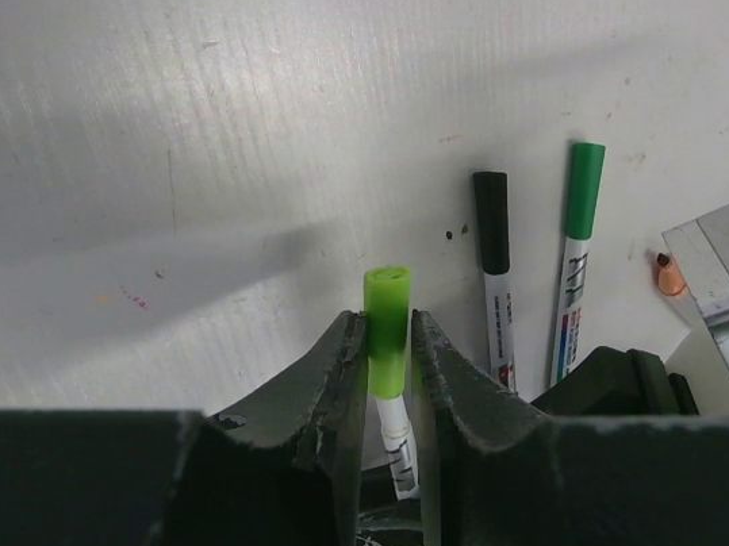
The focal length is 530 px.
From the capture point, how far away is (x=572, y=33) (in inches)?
7.76

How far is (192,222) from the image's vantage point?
15.4 centimetres

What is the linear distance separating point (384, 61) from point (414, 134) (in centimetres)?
2.6

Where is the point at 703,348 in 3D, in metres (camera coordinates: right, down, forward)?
(0.103, 0.023, 0.156)

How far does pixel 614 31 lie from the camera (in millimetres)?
207

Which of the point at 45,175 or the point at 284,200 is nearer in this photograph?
the point at 45,175

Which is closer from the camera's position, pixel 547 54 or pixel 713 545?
pixel 713 545

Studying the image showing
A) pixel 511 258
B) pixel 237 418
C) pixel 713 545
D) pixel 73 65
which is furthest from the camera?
pixel 511 258

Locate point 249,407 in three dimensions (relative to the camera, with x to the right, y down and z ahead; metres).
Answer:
(-0.017, 0.020, 0.082)

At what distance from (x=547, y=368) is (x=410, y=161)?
13.6 centimetres

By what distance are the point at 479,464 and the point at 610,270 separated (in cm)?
24.2

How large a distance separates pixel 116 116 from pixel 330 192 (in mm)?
64

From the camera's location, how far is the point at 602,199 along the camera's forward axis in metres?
0.237

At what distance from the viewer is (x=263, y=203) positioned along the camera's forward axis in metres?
0.162

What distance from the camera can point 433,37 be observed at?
0.558 ft

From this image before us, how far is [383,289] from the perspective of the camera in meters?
0.138

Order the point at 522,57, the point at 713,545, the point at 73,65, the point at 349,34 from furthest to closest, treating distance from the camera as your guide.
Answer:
the point at 522,57 > the point at 349,34 > the point at 73,65 > the point at 713,545

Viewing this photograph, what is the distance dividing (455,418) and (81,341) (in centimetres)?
11.8

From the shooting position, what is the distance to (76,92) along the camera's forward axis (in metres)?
0.130

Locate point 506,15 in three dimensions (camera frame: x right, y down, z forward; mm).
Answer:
(50, -90, 180)

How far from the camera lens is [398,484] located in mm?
182

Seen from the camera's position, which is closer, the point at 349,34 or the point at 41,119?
the point at 41,119

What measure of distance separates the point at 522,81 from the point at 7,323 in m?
0.181
